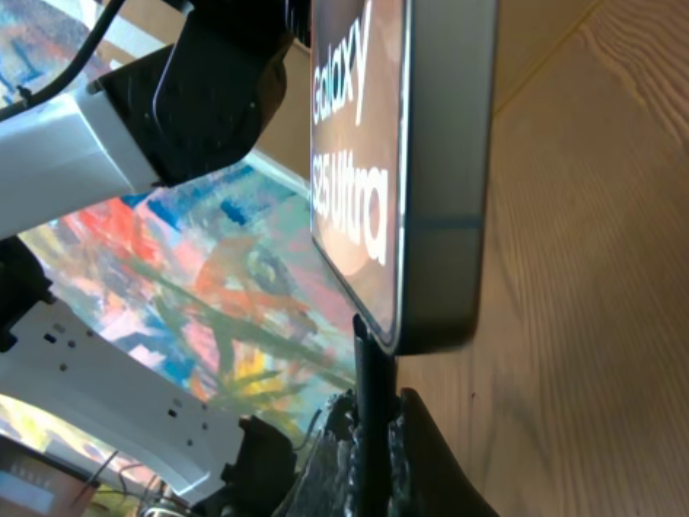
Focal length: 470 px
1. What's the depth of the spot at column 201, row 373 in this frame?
1363 mm.
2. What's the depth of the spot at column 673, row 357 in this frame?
276 mm.
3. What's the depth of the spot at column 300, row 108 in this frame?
819 mm.
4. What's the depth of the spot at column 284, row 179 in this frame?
923 mm.
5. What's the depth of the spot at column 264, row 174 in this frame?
931 mm.
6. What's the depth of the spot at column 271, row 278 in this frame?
1095 mm.
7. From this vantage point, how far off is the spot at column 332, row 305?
1115 mm.
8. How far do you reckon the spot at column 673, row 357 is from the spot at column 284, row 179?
750 mm.
